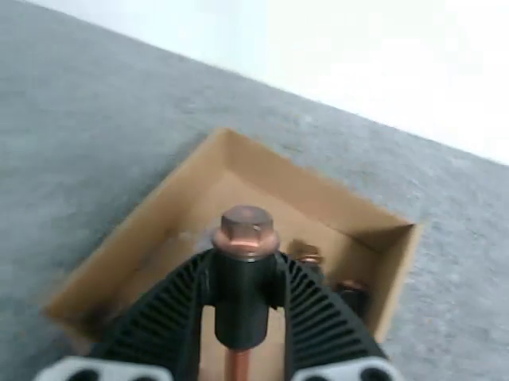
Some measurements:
sensor-to-copper bolt located at (246, 236) distance - 11.0 centimeters.
width (the copper bolt located at (246, 236)) - 2.0 centimeters.
the cardboard box depth value - 26.7 centimeters.
